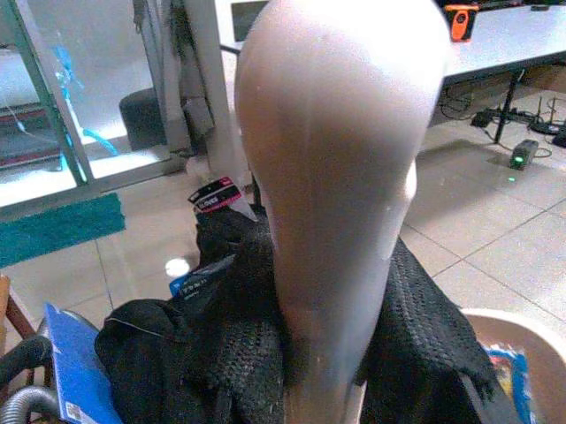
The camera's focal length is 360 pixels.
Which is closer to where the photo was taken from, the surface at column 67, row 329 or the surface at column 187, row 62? The surface at column 67, row 329
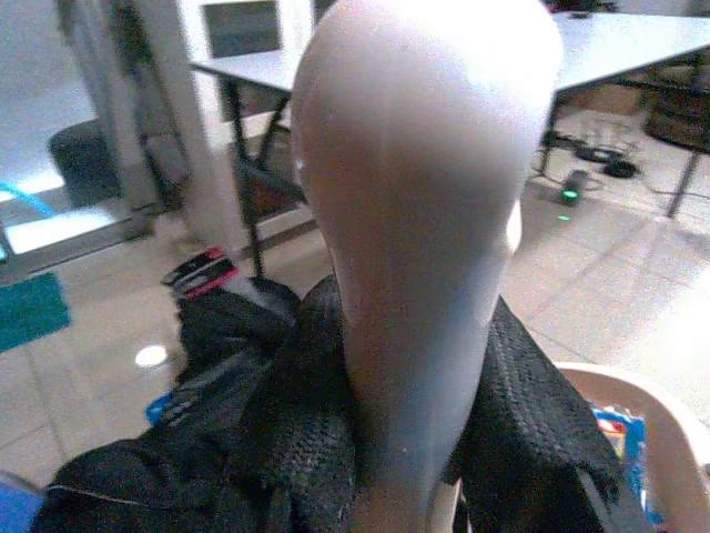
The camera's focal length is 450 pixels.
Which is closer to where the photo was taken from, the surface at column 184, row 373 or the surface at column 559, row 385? The surface at column 559, row 385
